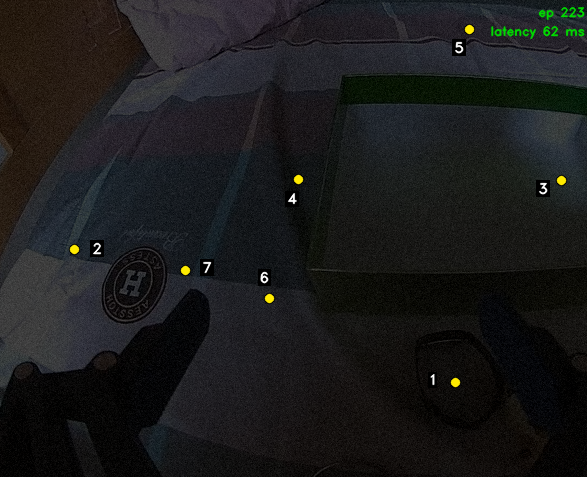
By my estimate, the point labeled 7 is 29 centimetres from the camera.
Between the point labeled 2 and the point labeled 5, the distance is 68 centimetres.
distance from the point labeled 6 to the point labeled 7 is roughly 9 centimetres
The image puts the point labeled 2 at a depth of 34 centimetres.
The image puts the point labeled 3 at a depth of 24 centimetres.
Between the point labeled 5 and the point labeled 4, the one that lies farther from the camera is the point labeled 5.
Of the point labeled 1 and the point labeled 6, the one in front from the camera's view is the point labeled 1.
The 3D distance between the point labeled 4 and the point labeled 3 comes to 27 centimetres.
